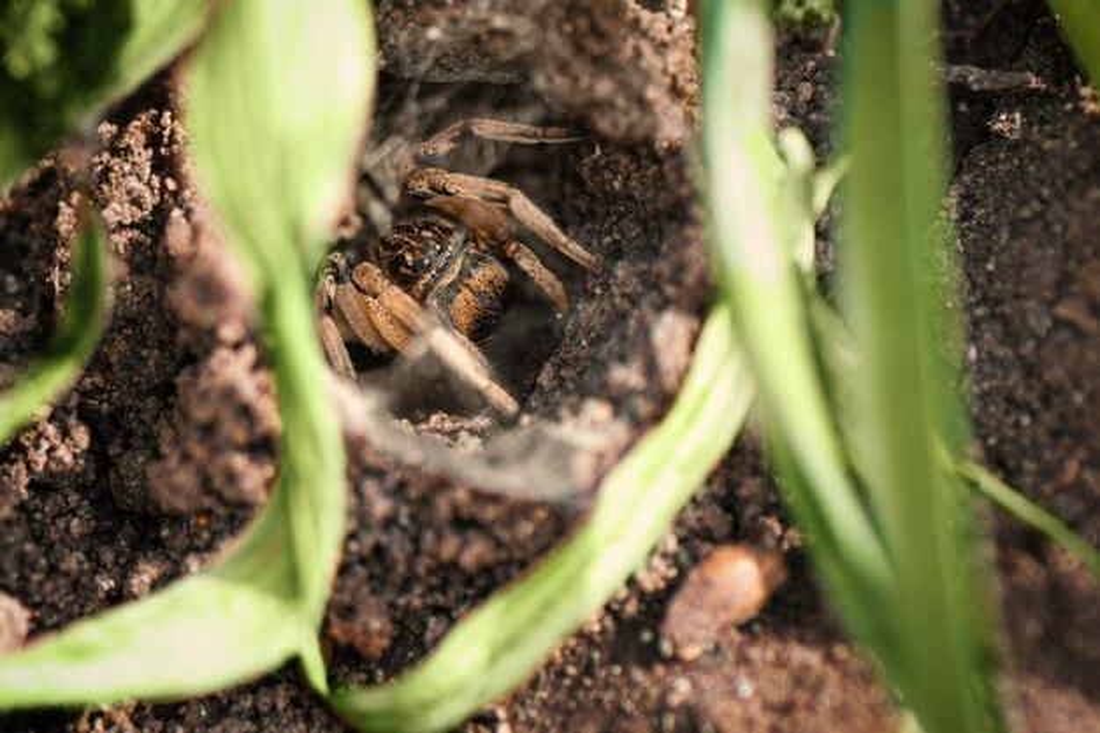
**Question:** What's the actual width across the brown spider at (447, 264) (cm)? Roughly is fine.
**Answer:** The brown spider at (447, 264) is approximately 3 cm in width.

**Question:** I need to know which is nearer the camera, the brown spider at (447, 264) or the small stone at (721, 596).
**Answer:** Of the small stone at (721, 596) and the brown spider at (447, 264), the one nearer the lens is the small stone.

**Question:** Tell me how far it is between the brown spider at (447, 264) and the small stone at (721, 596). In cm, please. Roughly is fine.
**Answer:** A straight line from the brown spider at (447, 264) to the small stone at (721, 596) would be 8 cm long.

